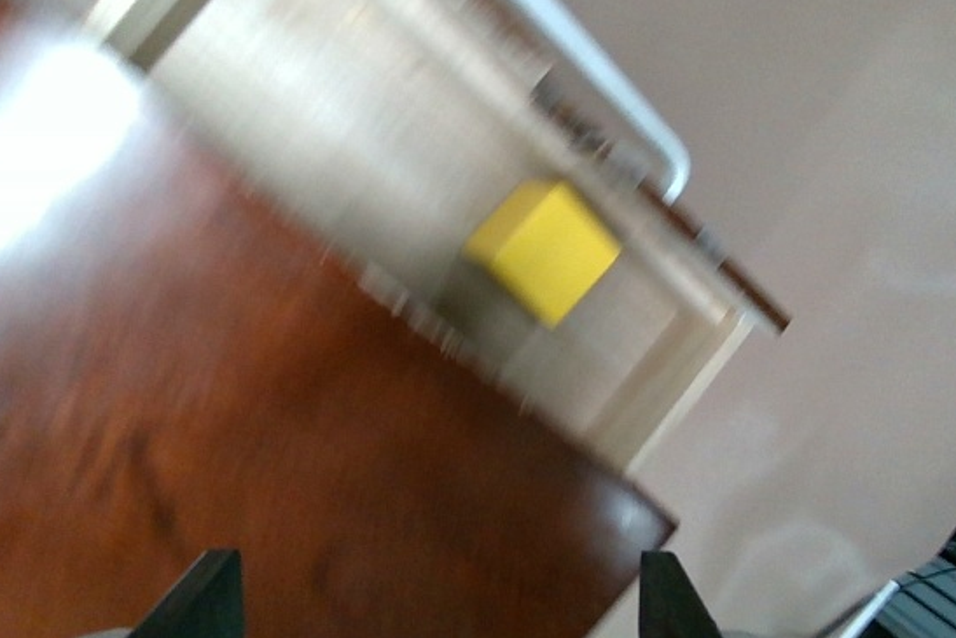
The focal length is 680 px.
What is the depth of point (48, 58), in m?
0.21
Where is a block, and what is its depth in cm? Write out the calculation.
Pixel: (542, 247)
Endpoints: (502, 203), (590, 291)
Apparent size = √((590 − 502)² + (291 − 203)²) = 124 px
Actual size ≈ 6.5 cm
Distance = focal length × actual size / apparent size = 680 × 6.5 / 124 = 35.6 cm
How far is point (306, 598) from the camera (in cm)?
28.3
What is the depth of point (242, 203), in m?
0.24
